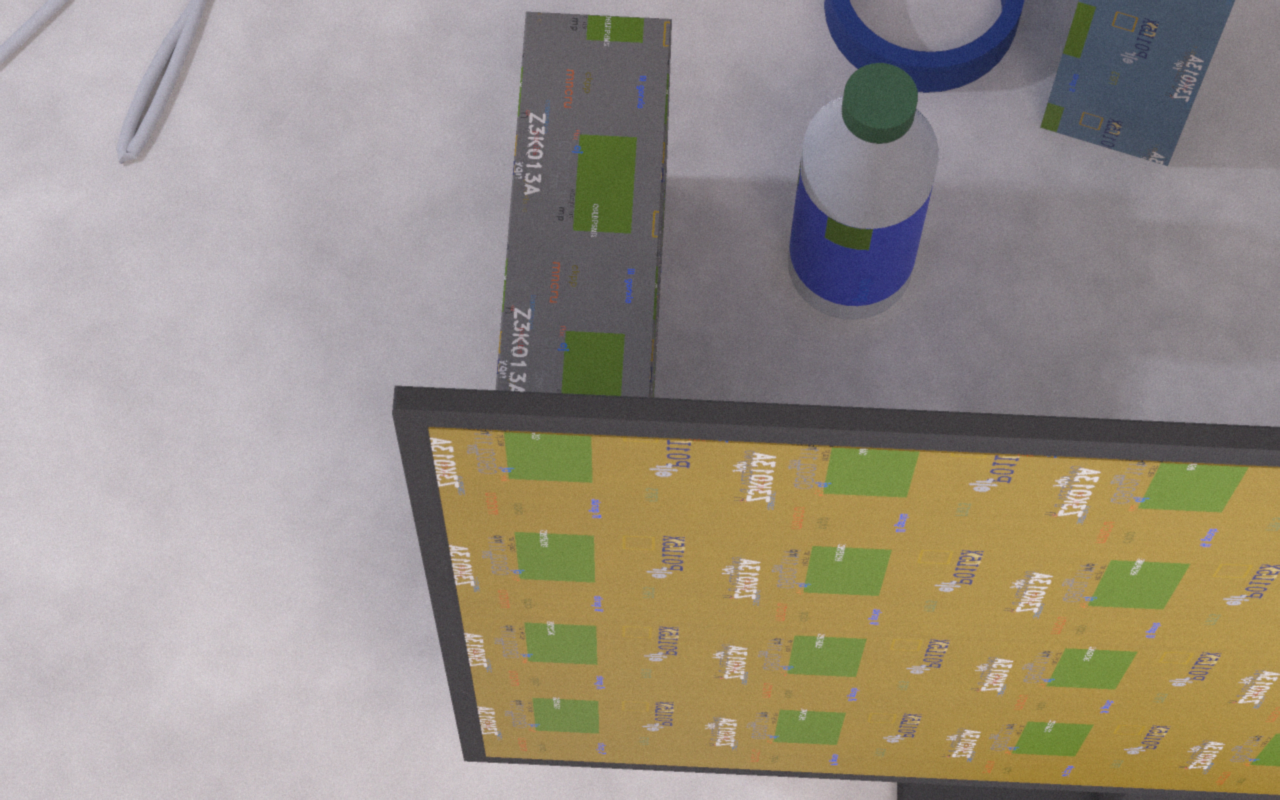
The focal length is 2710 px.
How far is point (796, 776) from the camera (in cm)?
102.3
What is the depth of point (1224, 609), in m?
0.81
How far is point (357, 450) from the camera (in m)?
1.20
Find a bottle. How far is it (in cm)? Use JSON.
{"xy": [862, 195], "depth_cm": 111.8}
